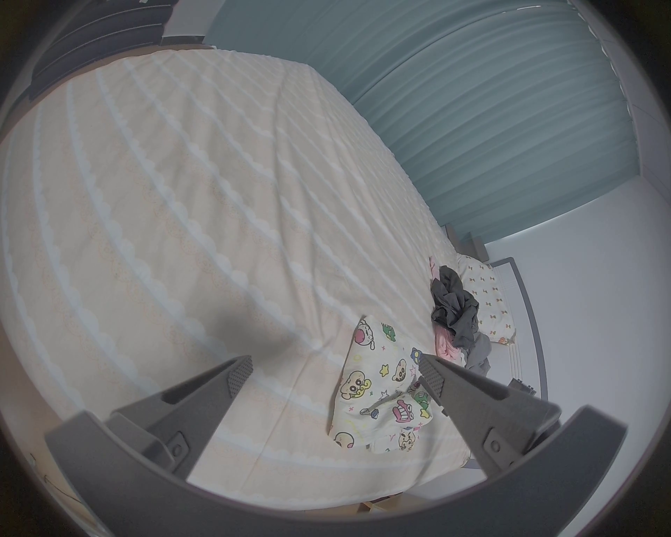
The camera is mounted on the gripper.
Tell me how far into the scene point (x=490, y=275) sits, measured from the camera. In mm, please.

1126 millimetres

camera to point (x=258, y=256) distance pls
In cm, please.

23.1 centimetres

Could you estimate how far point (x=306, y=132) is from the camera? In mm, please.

414 millimetres

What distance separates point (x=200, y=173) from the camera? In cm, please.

20.0 centimetres

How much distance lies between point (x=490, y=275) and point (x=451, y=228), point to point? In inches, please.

24.3 inches

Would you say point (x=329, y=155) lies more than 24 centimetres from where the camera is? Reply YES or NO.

YES

